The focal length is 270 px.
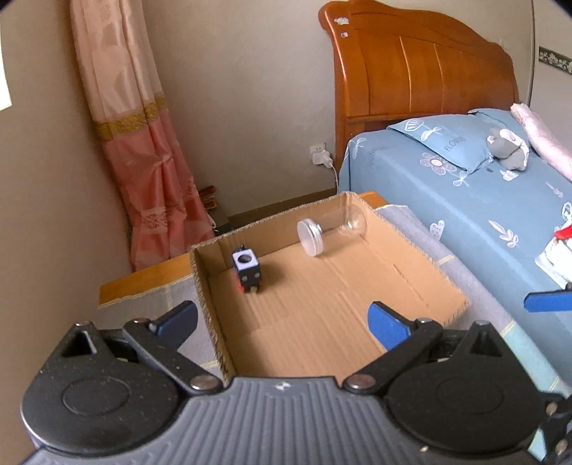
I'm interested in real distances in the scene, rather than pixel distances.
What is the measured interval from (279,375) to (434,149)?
983mm

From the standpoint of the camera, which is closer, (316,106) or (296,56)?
(296,56)

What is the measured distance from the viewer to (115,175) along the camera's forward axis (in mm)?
702

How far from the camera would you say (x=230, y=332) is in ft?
0.98

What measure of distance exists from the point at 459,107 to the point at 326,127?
0.81 metres

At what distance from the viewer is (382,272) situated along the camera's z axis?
0.35 metres

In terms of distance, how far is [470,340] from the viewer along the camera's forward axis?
0.225 ft

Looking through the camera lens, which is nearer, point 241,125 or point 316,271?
point 316,271

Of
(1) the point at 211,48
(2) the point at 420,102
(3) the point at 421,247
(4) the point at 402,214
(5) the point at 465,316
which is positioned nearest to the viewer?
(5) the point at 465,316

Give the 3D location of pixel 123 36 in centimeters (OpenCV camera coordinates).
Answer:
(-40.0, -49.1, 43.3)

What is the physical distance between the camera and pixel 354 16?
822mm

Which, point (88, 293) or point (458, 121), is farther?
point (458, 121)

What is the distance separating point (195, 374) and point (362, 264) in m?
0.33

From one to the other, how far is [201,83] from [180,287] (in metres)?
0.87

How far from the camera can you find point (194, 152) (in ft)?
3.46

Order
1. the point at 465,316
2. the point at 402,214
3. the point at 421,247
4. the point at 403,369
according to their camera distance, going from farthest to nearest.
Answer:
1. the point at 402,214
2. the point at 421,247
3. the point at 465,316
4. the point at 403,369

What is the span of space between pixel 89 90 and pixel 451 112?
1611 millimetres

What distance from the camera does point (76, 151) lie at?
0.48 m

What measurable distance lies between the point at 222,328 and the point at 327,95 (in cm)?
114.5

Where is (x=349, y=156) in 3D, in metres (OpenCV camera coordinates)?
(0.272, -0.325, 1.095)

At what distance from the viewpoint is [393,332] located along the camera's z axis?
111 mm

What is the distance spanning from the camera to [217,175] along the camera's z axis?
3.802ft

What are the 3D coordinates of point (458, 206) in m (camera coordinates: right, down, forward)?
(0.495, -0.077, 0.648)
